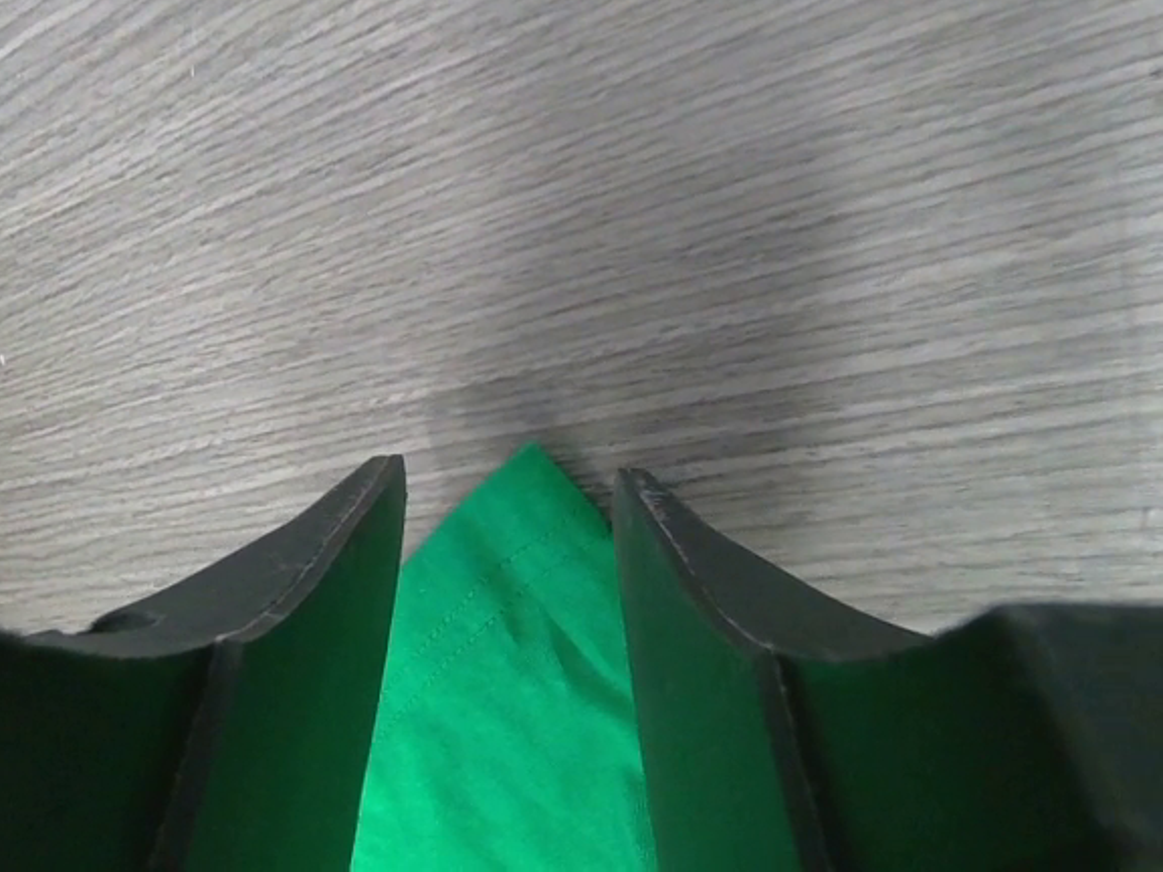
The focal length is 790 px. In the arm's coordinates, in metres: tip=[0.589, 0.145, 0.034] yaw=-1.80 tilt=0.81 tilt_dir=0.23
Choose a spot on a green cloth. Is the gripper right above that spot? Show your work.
Green cloth: pixel (505, 766)
Going straight down, the gripper lands at: (527, 468)
Error right in the image ≈ -0.005 m
Error up in the image ≈ -0.070 m
Image right, in the arm's axes = (cos(yaw), sin(yaw)) = (cos(-1.80), sin(-1.80)) = (-0.227, -0.974)
Image up, in the arm's axes = (-sin(yaw), cos(yaw)) = (0.974, -0.227)
Move = error right × image right + error up × image up = -0.005 × (-0.227, -0.974) + (-0.070) × (0.974, -0.227) = (-0.067, 0.021) m
Goal = tip + move = (0.589, 0.145) + (-0.067, 0.021) = (0.522, 0.166) m
Distance to move = √((-0.067)² + 0.021²) = 0.070 m
Lined up (within 0.02 m)? 0.070 ≥ 0.02, so no
